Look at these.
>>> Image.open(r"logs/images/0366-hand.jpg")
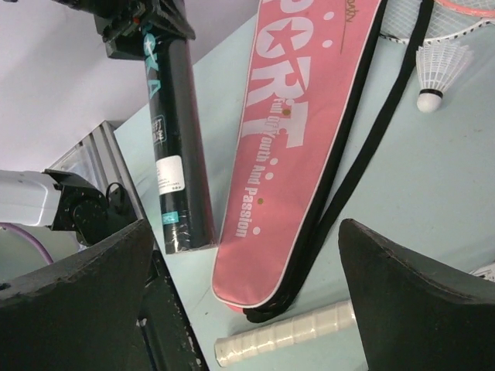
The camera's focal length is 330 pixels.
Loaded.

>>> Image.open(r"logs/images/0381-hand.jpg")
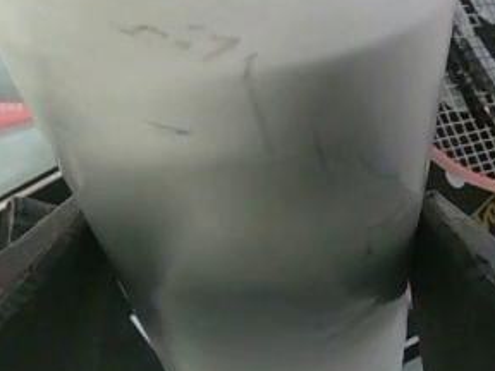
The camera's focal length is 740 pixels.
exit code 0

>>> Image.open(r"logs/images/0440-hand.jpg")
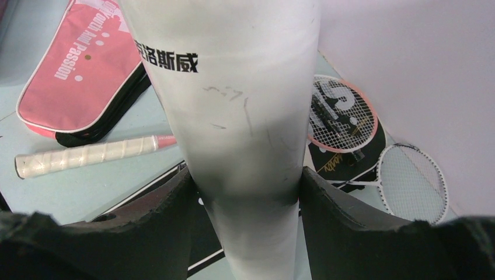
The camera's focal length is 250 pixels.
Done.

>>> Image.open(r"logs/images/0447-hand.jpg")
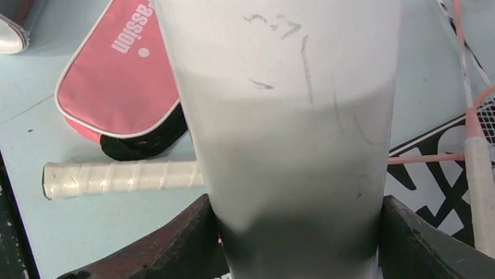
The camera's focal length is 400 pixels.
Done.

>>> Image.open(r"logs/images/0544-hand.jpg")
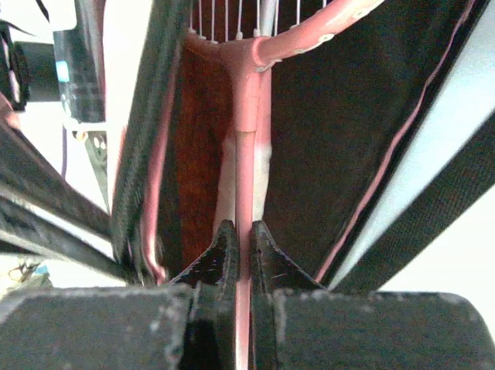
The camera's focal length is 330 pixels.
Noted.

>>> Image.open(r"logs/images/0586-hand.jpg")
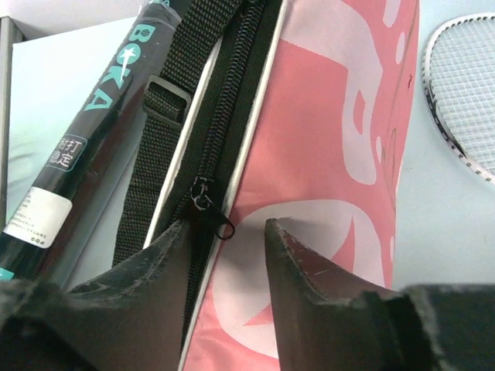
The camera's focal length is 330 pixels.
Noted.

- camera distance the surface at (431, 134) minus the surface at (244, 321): 206 millimetres
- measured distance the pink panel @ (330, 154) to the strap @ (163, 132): 78 millimetres
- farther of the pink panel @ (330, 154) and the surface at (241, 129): the pink panel @ (330, 154)
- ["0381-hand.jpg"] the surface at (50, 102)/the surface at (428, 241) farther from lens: the surface at (428, 241)
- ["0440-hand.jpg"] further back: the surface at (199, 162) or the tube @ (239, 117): the surface at (199, 162)
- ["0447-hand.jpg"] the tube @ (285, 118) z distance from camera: 90 millimetres
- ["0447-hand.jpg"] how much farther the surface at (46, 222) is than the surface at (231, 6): 270 millimetres
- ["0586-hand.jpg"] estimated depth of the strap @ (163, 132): 146 millimetres
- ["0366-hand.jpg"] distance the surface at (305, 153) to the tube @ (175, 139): 172 millimetres
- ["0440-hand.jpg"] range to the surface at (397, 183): 582 millimetres
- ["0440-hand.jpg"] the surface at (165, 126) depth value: 419 millimetres
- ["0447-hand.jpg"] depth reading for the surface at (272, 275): 123 millimetres
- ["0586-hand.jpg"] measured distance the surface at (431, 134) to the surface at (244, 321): 305 millimetres
